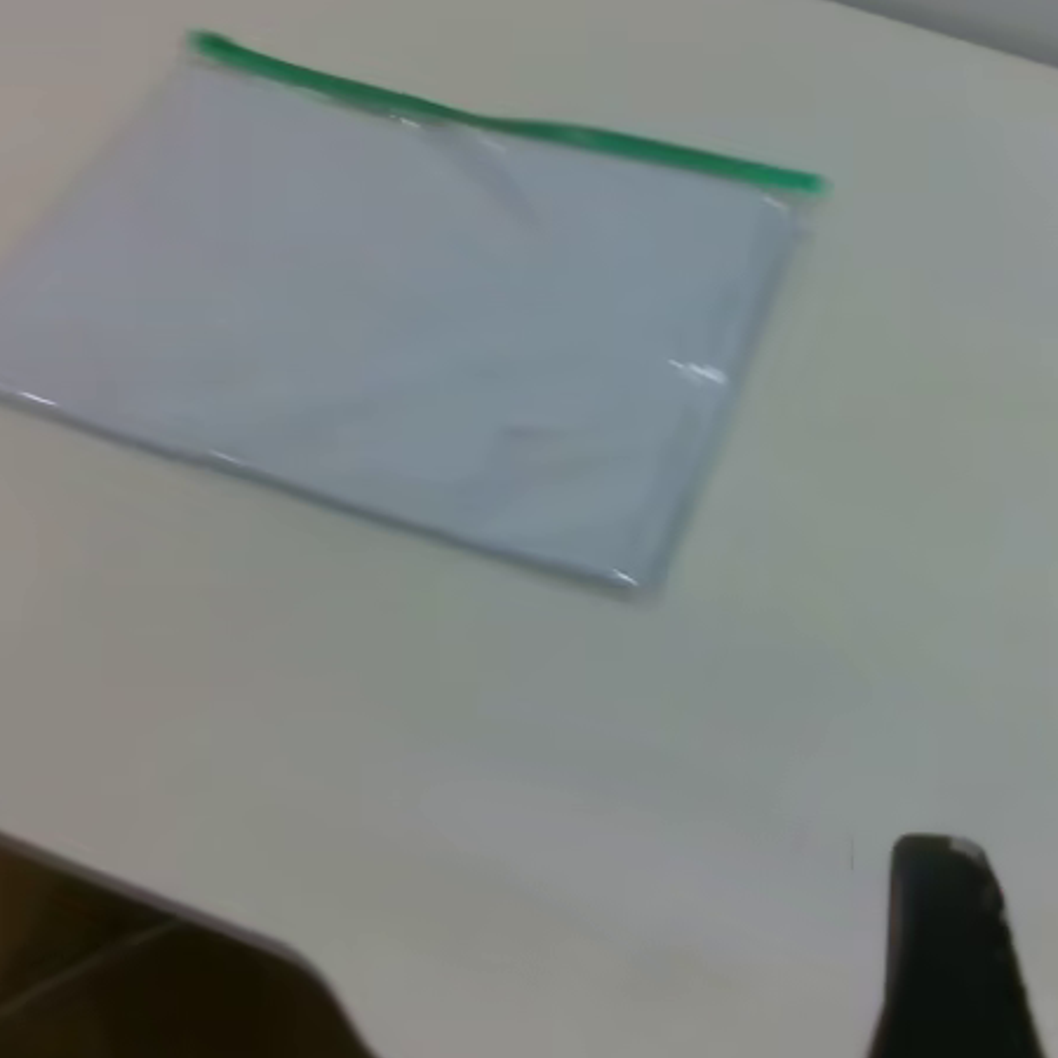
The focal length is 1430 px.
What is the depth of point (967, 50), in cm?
75.1
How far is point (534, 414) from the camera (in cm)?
60.1
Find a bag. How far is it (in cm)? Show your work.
Location: (396, 318)
Edge pixels: (69, 189), (737, 392)
Span in pixels = √((737 - 69)² + (392 - 189)²) = 698 px
True span ≈ 31.9 cm
Depth = focal length · true span / span in pixels = 1430 · 31.9 / 698 = 65.4 cm
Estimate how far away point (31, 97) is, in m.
0.69
